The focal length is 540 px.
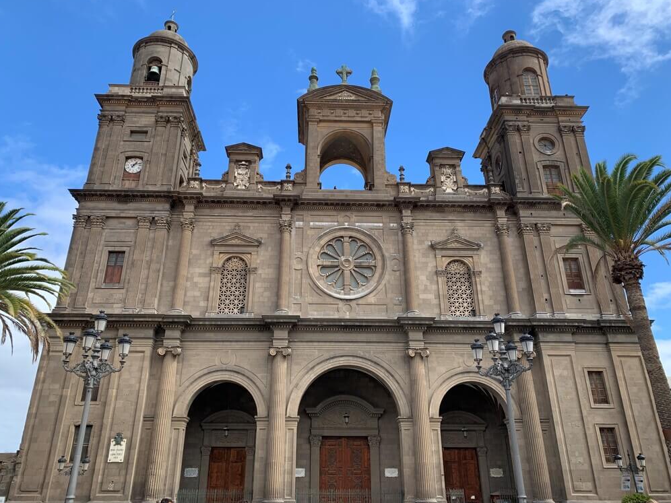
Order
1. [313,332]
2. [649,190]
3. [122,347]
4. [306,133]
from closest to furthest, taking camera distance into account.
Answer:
[122,347]
[649,190]
[313,332]
[306,133]

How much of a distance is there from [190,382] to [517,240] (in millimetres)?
15889

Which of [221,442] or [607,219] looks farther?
[221,442]

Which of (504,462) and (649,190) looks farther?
(504,462)

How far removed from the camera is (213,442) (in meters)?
23.3

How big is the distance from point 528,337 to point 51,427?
1745 centimetres

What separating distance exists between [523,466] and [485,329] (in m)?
5.44

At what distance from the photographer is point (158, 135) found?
2668cm

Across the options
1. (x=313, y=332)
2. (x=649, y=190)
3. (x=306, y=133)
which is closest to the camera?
(x=649, y=190)

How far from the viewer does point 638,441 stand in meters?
20.9

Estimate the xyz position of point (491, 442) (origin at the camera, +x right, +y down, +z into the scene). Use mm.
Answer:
(6932, 8503, 23827)

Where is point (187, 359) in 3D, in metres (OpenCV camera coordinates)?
(-6.05, 4.44, 22.01)

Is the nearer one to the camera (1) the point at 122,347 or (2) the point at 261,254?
(1) the point at 122,347

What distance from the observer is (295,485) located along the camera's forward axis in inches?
844

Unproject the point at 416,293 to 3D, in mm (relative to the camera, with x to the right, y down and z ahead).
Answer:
(3552, 1827, 23453)

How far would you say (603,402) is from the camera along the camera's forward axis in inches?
858

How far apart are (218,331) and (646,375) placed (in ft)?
58.6

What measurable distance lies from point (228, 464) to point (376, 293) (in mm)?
9778

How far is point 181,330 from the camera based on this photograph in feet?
72.7

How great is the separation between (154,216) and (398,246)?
1124cm

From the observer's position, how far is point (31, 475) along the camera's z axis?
19580 mm

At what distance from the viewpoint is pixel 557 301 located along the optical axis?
23.4m

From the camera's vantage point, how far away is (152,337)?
2186cm
